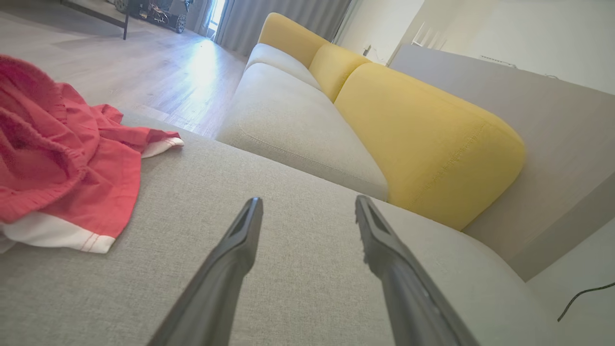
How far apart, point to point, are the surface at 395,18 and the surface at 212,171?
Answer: about 223 cm
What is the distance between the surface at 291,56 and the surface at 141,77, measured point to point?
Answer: about 170 cm
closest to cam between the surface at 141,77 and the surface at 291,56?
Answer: the surface at 141,77
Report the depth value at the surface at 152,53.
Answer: about 171 cm
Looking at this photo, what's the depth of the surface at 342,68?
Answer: about 171 cm
